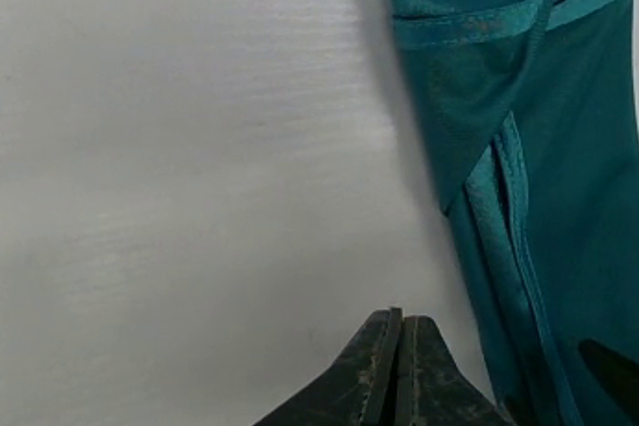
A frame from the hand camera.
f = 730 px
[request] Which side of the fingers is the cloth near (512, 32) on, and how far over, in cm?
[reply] With respect to the gripper tips, the lateral displacement of the cloth is 3.2 cm to the right.
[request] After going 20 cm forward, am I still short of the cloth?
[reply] No.
